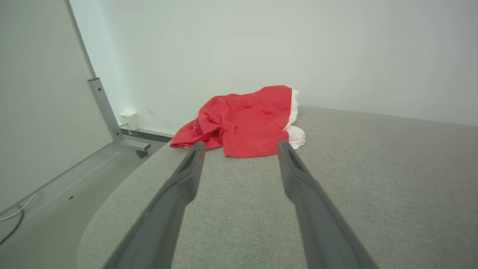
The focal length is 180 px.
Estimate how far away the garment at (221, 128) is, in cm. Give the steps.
Physical size ≈ 26.2 cm
Edges: (174, 136), (297, 116)
Apparent size = √((297 − 174)² + (136 − 116)²) = 125 px
Distance from the camera = focal length × physical size / apparent size = 180 × 26.2 / 125 = 37.7 cm
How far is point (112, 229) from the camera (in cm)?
22.9
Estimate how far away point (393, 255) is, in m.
0.177
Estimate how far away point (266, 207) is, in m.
0.232
